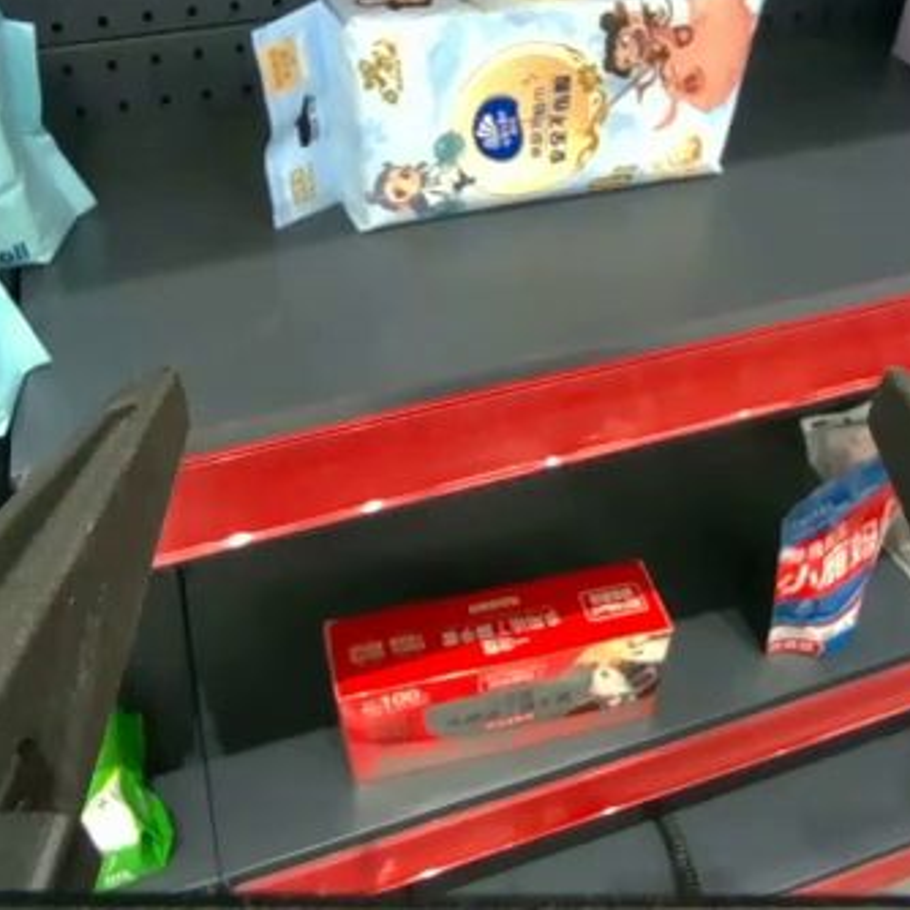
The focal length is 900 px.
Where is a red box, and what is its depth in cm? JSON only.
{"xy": [497, 668], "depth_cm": 61.4}
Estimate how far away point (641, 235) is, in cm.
45.3
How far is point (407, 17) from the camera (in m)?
0.40
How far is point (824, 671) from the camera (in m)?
0.74
